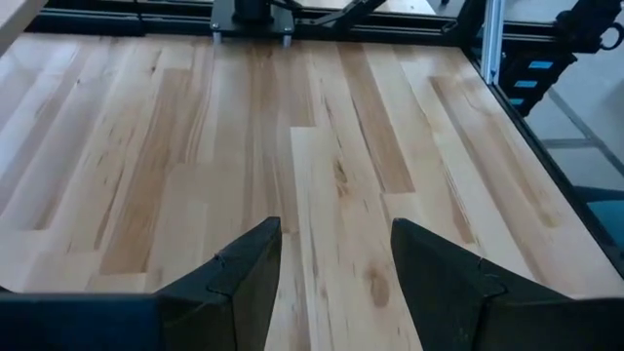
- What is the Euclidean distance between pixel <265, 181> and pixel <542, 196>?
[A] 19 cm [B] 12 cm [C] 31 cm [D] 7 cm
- C
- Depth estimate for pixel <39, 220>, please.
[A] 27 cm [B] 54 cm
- A
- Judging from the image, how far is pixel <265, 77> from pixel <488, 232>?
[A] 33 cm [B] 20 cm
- A
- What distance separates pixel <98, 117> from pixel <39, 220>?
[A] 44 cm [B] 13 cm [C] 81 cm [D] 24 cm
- B
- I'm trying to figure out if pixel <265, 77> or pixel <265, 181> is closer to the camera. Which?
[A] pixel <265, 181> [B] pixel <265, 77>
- A
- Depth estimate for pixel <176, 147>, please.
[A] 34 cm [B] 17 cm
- A
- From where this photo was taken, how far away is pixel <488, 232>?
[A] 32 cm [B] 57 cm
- A
